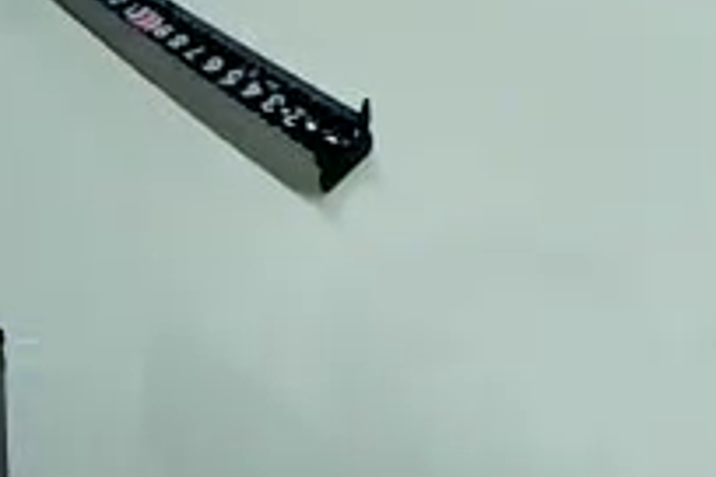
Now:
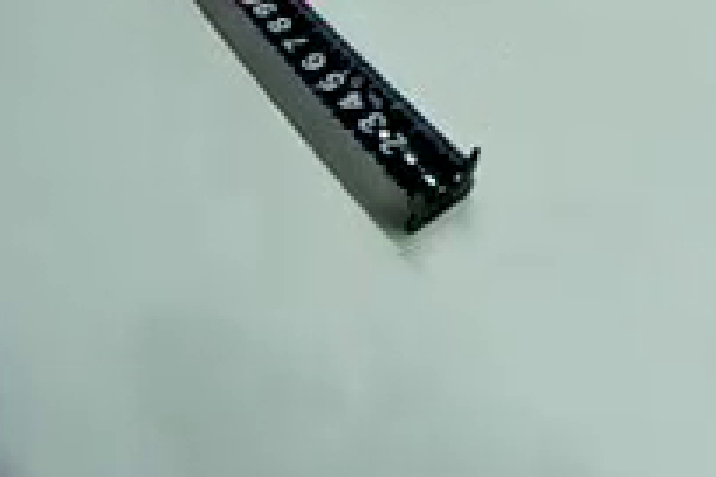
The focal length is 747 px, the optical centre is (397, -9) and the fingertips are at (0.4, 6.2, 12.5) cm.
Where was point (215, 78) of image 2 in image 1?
[131, 104]
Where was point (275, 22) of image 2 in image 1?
[174, 40]
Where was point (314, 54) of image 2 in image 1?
[212, 58]
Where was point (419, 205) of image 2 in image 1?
[328, 164]
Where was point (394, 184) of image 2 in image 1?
[304, 150]
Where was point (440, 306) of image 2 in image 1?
[364, 252]
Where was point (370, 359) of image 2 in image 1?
[311, 321]
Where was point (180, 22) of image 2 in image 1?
[91, 63]
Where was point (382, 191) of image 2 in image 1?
[295, 161]
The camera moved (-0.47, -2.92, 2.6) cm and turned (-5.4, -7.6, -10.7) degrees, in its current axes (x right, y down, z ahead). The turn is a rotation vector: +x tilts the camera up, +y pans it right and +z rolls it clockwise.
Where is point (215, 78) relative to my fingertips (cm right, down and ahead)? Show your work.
In image 1: (131, 104)
Lens distortion: large, but it has little effect on this depth
Without the rotation = (131, 104) rotated by (5.4, 7.6, 10.7) degrees = (230, -10)
Disparity in y = -10 - 78 = -88 px
Pixels from centre = -10 - (-9) = -1 px
Depth = (focal length × move down - pixels from centre × move ahead) / disparity = (747 × (-2.92) - (-1) × 2.6) / (-88) = (-2181.24 - (-2.6)) / (-88) = -2178.64 / (-88) = 24.8 cm
Right of the camera ≈ -6.2 cm
Down from the camera ≈ 3.0 cm
Offset = (right, down, depth) - fingertips = (-6.2, 3.0, 24.8) - (0.4, 6.2, 12.5) = (-6.6, -3.2, 12.3) cm
Would closing now pinch that exact spot? no
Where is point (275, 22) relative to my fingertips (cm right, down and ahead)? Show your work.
In image 1: (174, 40)
Lens distortion: small
Without the rotation = (174, 40) rotated by (5.4, 7.6, 10.7) degrees = (279, -63)
Disparity in y = -63 - 22 = -85 px
Pixels from centre = -63 - (-9) = -54 px
Depth = (focal length × move down - pixels from centre × move ahead) / disparity = (747 × (-2.92) - (-54) × 2.6) / (-85) = (-2181.24 - (-140.4)) / (-85) = -2040.84 / (-85) = 24.0 cm
Right of the camera = (x - centre x) × depth / focal length = (275 - 397) × 24.0 / 747 = -3.9 cm
Down from the camera = (y - centre y) × depth / focal length = (22 - (-9)) × 24.0 / 747 = 1.0 cm
Offset = (right, down, depth) - fingertips = (-3.9, 1.0, 24.0) - (0.4, 6.2, 12.5) = (-4.3, -5.2, 11.5) cm
Would closing now pinch that exact spot? no
